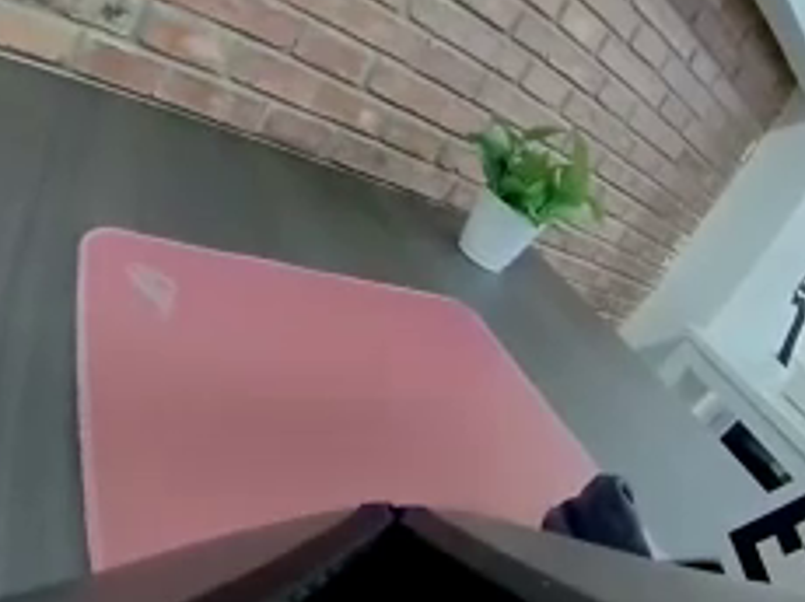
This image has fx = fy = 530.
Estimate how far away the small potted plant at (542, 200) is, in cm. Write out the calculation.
Physical span ≈ 16.5 cm
Edges: (481, 194), (596, 207)
Span in the image = √((596 - 481)² + (207 - 194)²) = 116 px
Depth = focal length · physical span / span in the image = 530 · 16.5 / 116 = 75.4 cm
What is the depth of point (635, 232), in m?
1.222
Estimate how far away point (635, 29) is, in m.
0.870
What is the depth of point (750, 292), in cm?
127.3
